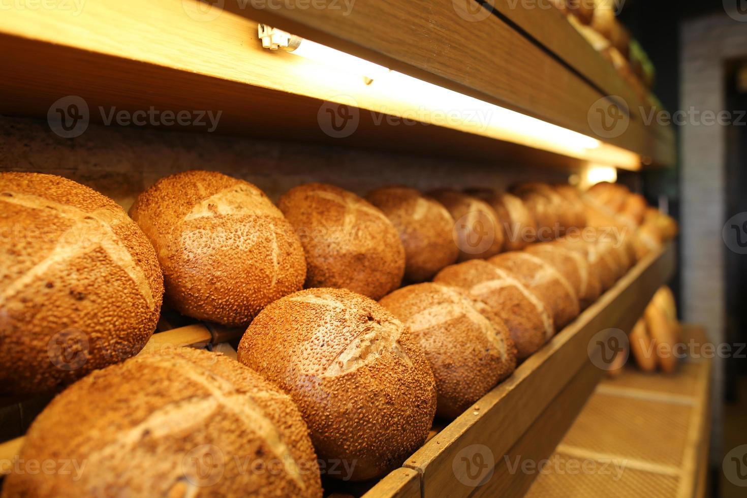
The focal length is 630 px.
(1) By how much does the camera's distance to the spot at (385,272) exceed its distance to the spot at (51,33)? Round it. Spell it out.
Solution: Forty-one centimetres.
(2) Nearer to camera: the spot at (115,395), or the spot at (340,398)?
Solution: The spot at (115,395).
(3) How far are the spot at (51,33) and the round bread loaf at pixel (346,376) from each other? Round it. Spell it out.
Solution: Thirty-eight centimetres.
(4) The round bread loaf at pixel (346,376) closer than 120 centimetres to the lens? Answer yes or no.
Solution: Yes.
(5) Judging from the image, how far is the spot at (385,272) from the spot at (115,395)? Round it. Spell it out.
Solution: Forty-five centimetres.
